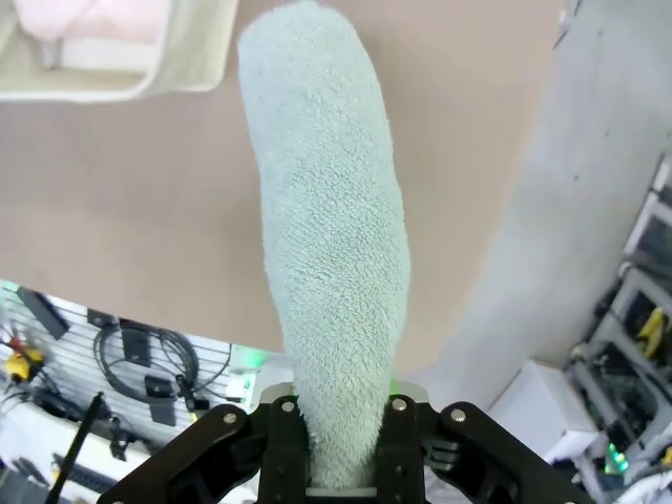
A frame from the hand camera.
Query: Judging from the image, how far is point (547, 312) from the towel @ (331, 264) in feet?
Result: 6.0 feet
Query: What's the spatial distance between point (455, 158) and point (606, 203) in feet?
Result: 4.7 feet
Query: Given point (602, 38) and the towel @ (331, 264), return the one closer to the camera.
Result: The towel @ (331, 264)
Query: Check whether point (610, 431) lies at a greater depth than point (455, 158).
Result: Yep
Query: Could you estimate how far point (610, 197) is from the camera in feet?
Result: 4.4 feet
